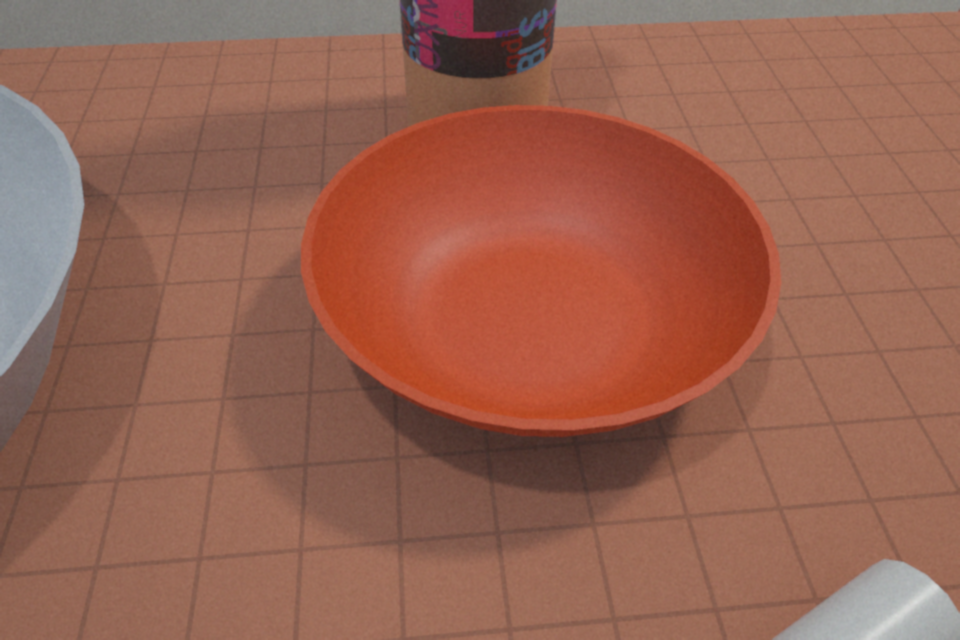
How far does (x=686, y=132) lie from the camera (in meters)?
0.343

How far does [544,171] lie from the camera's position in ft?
0.955

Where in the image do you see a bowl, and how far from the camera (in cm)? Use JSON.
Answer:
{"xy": [540, 269], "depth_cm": 27.8}

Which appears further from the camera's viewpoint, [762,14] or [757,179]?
[762,14]

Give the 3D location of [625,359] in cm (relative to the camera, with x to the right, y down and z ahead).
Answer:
(4.6, 1.2, 25.0)

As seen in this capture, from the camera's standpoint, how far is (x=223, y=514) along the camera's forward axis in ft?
0.712

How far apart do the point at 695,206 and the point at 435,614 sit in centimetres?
15.6

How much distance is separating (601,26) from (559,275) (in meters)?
0.191

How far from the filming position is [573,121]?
0.285 metres

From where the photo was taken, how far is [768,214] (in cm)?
30.6

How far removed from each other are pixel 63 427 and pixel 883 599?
0.224 m

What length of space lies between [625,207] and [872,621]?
157 mm

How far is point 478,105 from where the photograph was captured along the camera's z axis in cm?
30.4

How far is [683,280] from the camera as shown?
0.262 meters

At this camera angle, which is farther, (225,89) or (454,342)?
(225,89)

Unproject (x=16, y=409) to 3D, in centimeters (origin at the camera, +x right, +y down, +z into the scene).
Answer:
(-13.1, 2.5, 22.4)

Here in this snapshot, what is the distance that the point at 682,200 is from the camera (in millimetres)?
271

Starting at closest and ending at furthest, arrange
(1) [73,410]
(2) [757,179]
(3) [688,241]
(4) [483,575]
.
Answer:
(4) [483,575], (1) [73,410], (3) [688,241], (2) [757,179]
